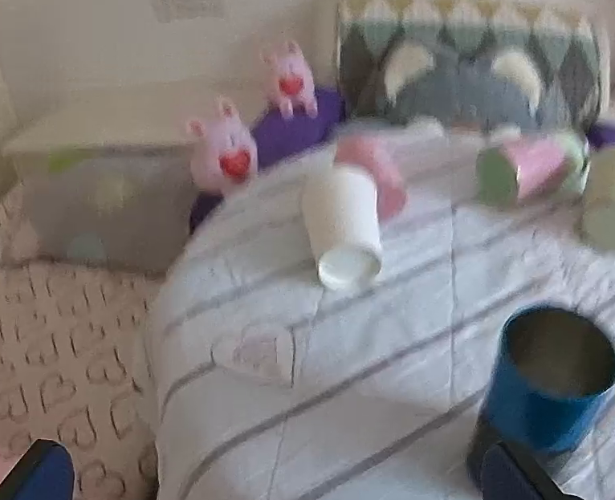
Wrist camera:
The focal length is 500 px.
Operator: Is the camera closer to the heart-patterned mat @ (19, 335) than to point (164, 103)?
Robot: yes
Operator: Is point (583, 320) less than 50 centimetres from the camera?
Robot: yes
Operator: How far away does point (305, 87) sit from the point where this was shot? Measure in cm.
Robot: 106.7
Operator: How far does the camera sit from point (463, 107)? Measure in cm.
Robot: 101.3
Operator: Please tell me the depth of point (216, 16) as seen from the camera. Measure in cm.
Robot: 141.7
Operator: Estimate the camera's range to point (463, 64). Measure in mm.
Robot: 1025
